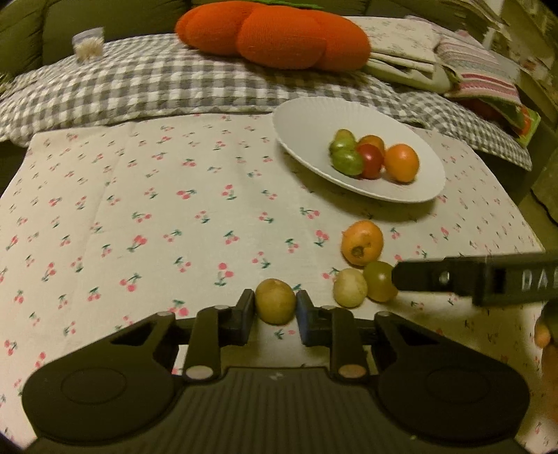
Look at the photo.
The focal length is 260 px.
In this image, the depth of the loose orange fruit seen at x=362, y=242 is roughly 7.5 inches.
Between the cherry-print cloth seen at x=157, y=209 and the pale yellow fruit seen at x=349, y=287, the lens is nearest to the pale yellow fruit.
The depth of the green fruit seen at x=379, y=281 is 6.9 inches.
The vector from the small yellow-green fruit seen at x=275, y=306 to the green fruit seen at x=379, y=281 has a length of 3.2 inches.
Between the small yellow-green fruit seen at x=275, y=306 and the white plate seen at x=303, y=115, the one that comes first in depth is the small yellow-green fruit.
Along the camera's viewing axis, the orange pumpkin-shaped cushion seen at x=275, y=33 is 11.1 inches out.
The grey checked blanket seen at x=139, y=83 sits 11.4 inches from the camera.
The image puts point x=94, y=200 at a depth of 8.3 inches.
